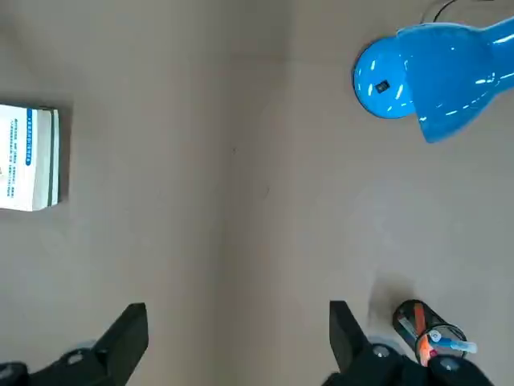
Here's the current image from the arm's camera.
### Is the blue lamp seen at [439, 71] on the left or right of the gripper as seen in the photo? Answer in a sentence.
Compared with the jaws, the blue lamp seen at [439, 71] is off to the right.

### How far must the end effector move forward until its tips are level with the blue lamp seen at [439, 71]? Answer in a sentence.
The forward distance from the fingertips along the tool axis to the blue lamp seen at [439, 71] is 4.2 inches.

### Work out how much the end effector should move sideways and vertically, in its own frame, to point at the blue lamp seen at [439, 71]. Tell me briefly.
You'd move 6.0 inches to the right and 5.5 inches up.

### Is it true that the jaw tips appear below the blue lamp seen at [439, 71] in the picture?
Yes.

